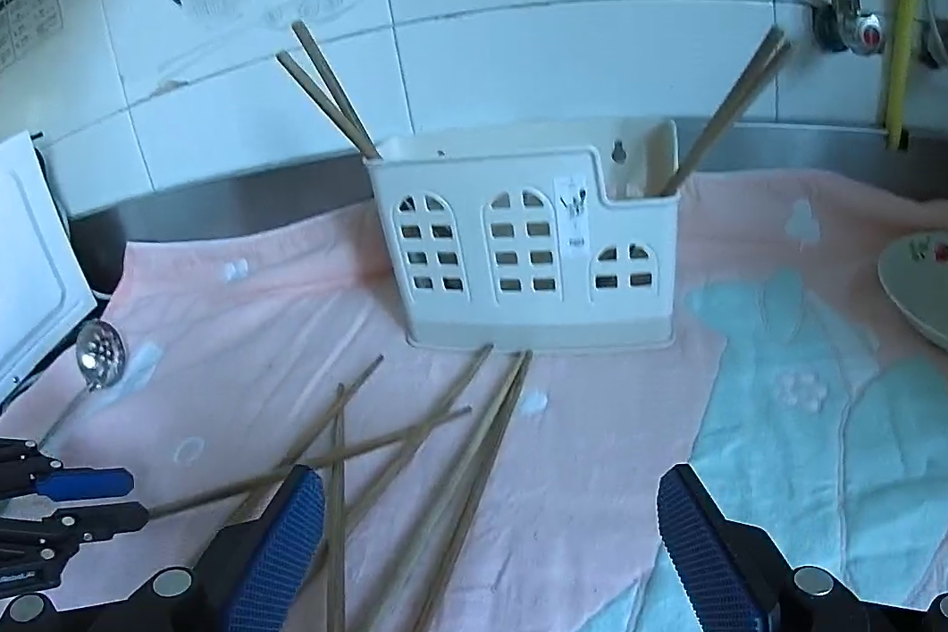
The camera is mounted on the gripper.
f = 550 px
(1) For a 50 cm opening, is the white utensil holder seen at [525, 233] narrow enough?
Solution: yes
(2) depth of the chopstick seen at [774, 47]
Solution: about 21.9 cm
(3) Which is closest to the camera between the white appliance seen at [20, 298] and the white utensil holder seen at [525, 233]?
Solution: the white utensil holder
